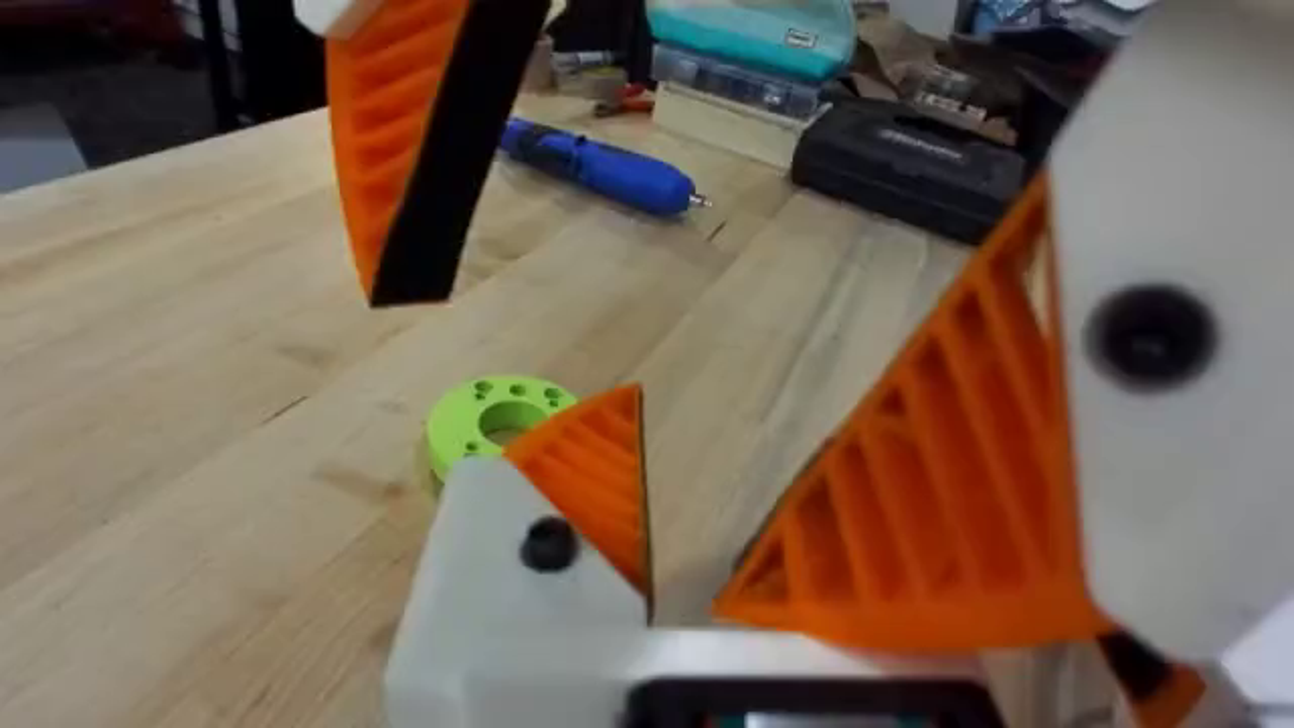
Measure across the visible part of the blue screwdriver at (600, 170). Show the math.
Actual size ≈ 4.2 cm
Edges: (593, 192), (610, 146)
Size in pixels = sqrt((610 - 593)^2 + (192 - 146)^2) = 49 px
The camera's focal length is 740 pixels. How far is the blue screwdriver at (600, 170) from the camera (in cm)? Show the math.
Depth = focal length * actual size / size in pixels = 740 * 4.2 / 49 = 63.4 cm
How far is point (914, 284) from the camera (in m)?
0.624
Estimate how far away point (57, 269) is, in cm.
45.6
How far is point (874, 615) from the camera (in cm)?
11.8
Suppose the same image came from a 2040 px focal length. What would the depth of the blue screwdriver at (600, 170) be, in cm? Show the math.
Depth = focal length * actual size / size in pixels = 2040 * 4.2 / 49 = 174.9 cm
